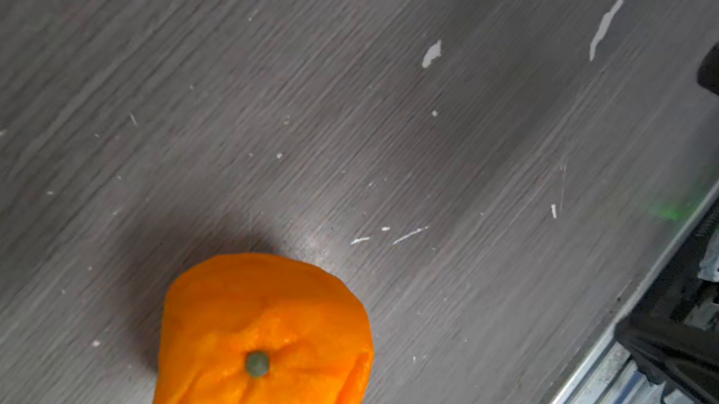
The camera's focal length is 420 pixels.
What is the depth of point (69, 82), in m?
0.125
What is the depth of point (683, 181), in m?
0.279
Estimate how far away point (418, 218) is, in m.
0.192
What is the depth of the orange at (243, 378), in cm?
11.6
